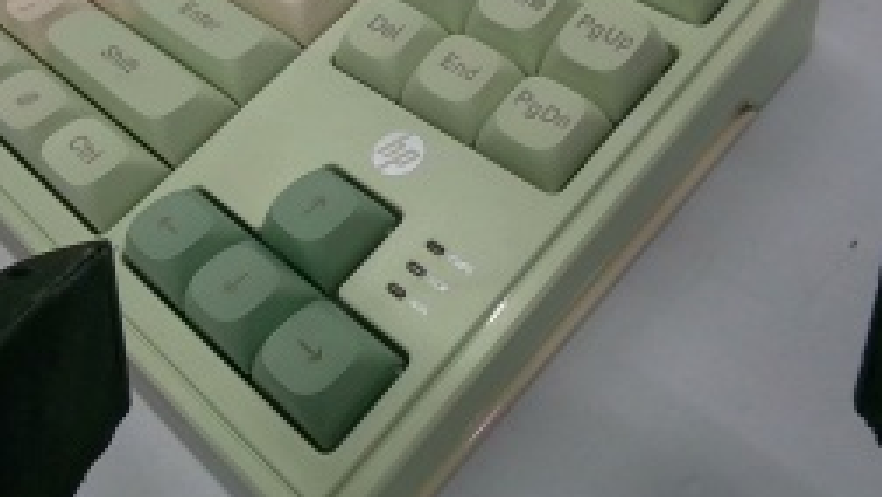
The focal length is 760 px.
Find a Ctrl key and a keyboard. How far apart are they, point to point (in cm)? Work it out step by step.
Ctrl key: pixel (103, 169), depth: about 14.5 cm
Keyboard: pixel (344, 47), depth: about 15.3 cm
Offset in the image plane: about 5.2 cm
Depth offset = 15.3 - 14.5 = 0.8 cm
Total distance = sqrt(offset in the image plane^2 + depth offset^2) = sqrt(5.2^2 + 0.8^2) = 5.3 cm
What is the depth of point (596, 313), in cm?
14.4
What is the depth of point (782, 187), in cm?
15.3
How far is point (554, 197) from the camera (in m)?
0.13
